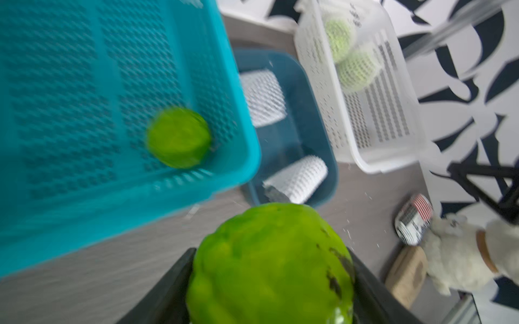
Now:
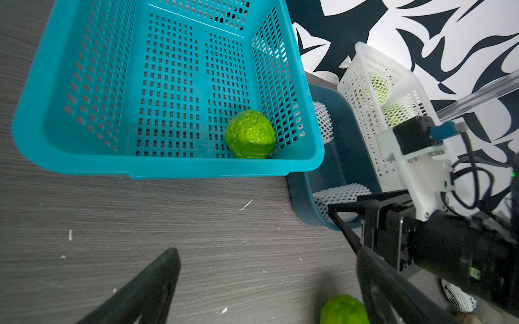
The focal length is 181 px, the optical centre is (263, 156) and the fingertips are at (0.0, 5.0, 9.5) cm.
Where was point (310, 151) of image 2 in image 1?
[242, 156]
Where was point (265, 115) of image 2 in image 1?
[198, 103]
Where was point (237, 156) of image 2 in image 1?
[167, 166]
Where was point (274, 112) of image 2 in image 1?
[207, 100]
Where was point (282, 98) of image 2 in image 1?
[211, 85]
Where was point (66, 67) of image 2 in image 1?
out of view
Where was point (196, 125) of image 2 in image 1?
[109, 135]
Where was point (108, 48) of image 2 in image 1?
out of view
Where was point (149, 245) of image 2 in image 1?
[83, 286]
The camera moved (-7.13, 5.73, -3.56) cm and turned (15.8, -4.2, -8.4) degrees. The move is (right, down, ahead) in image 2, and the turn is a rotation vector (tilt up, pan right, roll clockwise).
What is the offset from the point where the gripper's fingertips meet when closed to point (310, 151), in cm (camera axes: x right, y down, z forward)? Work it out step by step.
Same point in image 1: (242, 156)
Lens distortion: small
Without the rotation = (242, 156) rotated by (-15.8, 4.2, 8.4) degrees = (251, 205)
Parallax in x = 251 - 310 = -59 px
Pixels from centre = 251 - 263 = -12 px
Depth = (focal length * move right - pixels from centre * move ahead) / parallax = (181 * (-7.13) - (-12) * (-3.56)) / (-59) = (-1290.53 - 42.72) / (-59) = -1333.25 / (-59) = 22.6 cm
Right of the camera = (x - centre x) * depth / focal length = (310 - 263) * 22.6 / 181 = 5.9 cm
Down from the camera = (y - centre y) * depth / focal length = (151 - 156) * 22.6 / 181 = -0.6 cm
From the fingertips = (right, down, depth) - fingertips = (5.9, -0.6, 22.6) - (0.0, 5.0, 9.5) = (5.9, -5.6, 13.1) cm
Would closing now pinch that exact spot? no
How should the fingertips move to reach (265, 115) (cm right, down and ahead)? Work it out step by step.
Same point in image 1: (198, 103)
Lens distortion: small
Without the rotation = (198, 103) rotated by (-15.8, 4.2, 8.4) degrees = (220, 147)
Parallax in x = 220 - 265 = -45 px
Pixels from centre = 220 - 263 = -43 px
Depth = (focal length * move right - pixels from centre * move ahead) / parallax = (181 * (-7.13) - (-43) * (-3.56)) / (-45) = (-1290.53 - 153.08) / (-45) = -1443.61 / (-45) = 32.1 cm
Right of the camera: about 0.3 cm
Down from the camera: about -6.8 cm
From the fingertips = (right, down, depth) - fingertips = (0.3, -6.8, 32.1) - (0.0, 5.0, 9.5) = (0.3, -11.8, 22.6) cm
Would closing now pinch that exact spot? no
